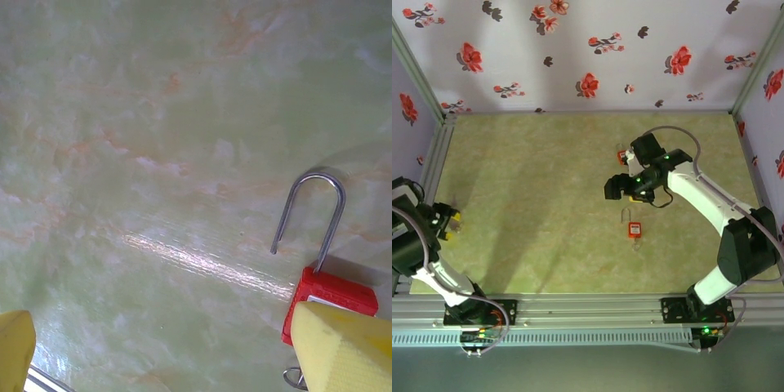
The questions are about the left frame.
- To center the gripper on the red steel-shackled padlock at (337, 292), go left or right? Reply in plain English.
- The lateral correction needed for the red steel-shackled padlock at (337, 292) is to the right.
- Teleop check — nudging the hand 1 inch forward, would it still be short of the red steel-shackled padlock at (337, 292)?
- Yep.
